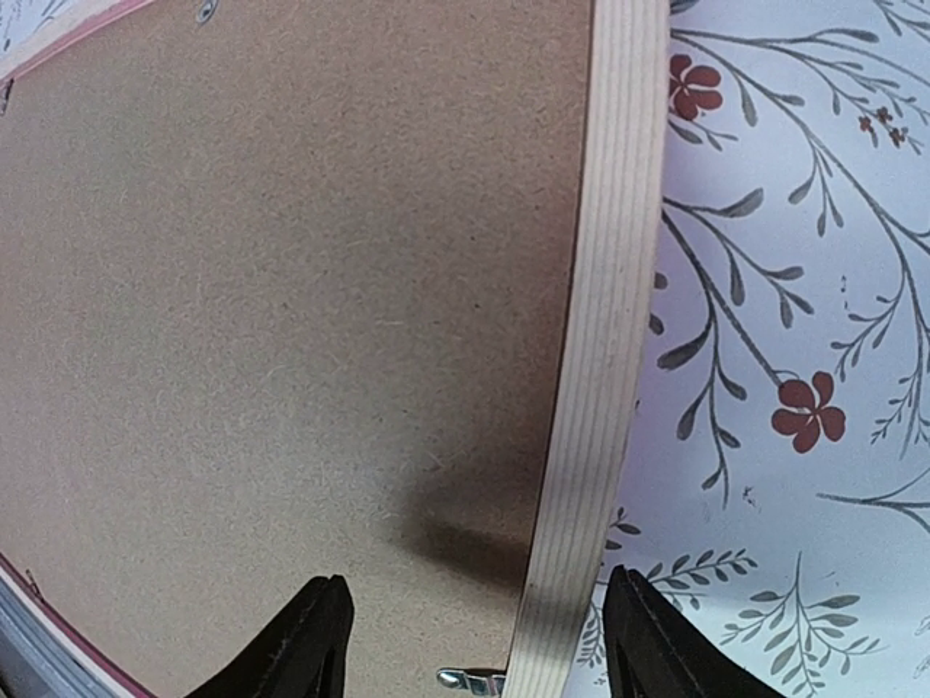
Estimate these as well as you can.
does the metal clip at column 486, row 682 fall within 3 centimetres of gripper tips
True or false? false
